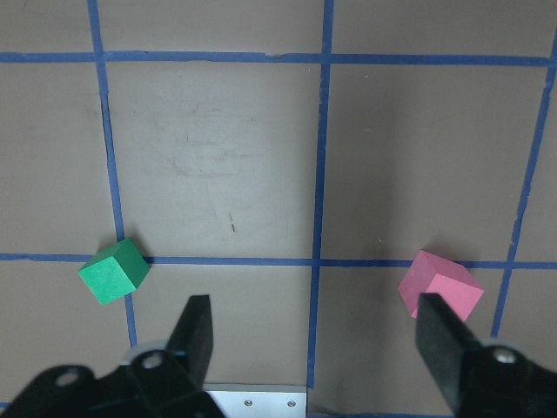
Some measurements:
### Give me the direct distance from the green cube at pixel column 111, row 270 to the point at column 403, row 271. No need to be exact. Say it as you would aloud.
Thirty-four centimetres

### How far is the point at column 463, row 273 from me, looking through this camera? No need to be exact. Say it as you would aloud.
Forty-eight centimetres

### which is nearer, the point at column 431, row 338 or the point at column 403, row 271
The point at column 431, row 338

